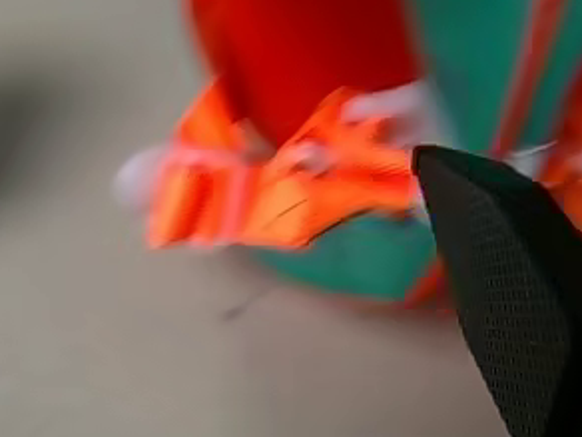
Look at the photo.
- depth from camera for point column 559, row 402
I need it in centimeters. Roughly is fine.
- I'd say 10 cm.
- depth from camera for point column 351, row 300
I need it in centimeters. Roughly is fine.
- I'd say 30 cm.
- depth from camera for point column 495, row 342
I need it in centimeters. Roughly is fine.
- I'd say 12 cm.
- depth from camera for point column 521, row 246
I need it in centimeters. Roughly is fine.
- I'd say 11 cm.
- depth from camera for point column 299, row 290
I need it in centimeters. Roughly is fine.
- I'd say 30 cm.
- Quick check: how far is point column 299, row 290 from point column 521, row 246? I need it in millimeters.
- Around 201 mm.
